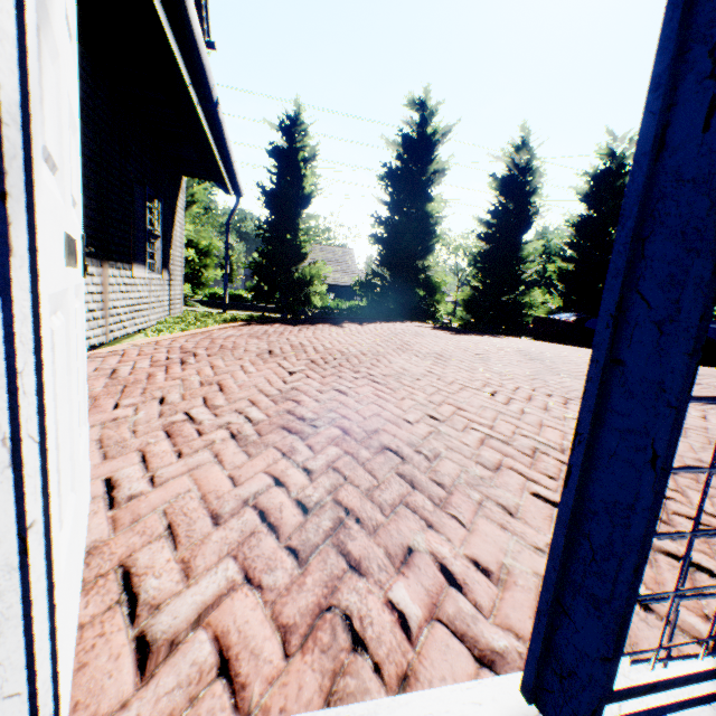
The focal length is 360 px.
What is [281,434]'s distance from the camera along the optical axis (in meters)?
2.71

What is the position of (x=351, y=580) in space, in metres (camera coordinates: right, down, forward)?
(-0.02, 0.89, 1.44)

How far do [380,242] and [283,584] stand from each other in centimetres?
1638

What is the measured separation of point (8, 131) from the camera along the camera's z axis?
48 cm

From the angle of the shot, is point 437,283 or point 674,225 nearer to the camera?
point 674,225

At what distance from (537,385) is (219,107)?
5797 millimetres

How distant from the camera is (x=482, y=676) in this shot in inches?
43.9

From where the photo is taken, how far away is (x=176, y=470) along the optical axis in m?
2.09

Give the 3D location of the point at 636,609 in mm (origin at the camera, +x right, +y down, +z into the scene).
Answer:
(1106, 1000, 1425)

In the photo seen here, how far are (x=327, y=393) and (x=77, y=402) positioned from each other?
278 cm

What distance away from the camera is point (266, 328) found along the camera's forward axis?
26.4 ft

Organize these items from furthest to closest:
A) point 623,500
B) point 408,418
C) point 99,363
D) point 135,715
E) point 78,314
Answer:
1. point 99,363
2. point 408,418
3. point 78,314
4. point 135,715
5. point 623,500

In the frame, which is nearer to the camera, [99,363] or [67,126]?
[67,126]

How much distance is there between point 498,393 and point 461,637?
3567 mm

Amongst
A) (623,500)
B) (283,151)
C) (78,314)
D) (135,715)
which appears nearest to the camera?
(623,500)

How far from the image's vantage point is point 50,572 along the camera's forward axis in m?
0.67

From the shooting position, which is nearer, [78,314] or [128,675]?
[128,675]

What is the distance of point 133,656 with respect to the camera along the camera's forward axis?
3.54 ft

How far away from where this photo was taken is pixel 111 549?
4.82 ft

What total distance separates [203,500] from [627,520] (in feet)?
5.87

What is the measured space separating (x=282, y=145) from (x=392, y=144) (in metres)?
5.22

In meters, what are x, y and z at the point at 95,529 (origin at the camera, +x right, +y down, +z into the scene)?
(-1.15, 0.75, 1.57)

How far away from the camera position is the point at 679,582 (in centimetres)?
159
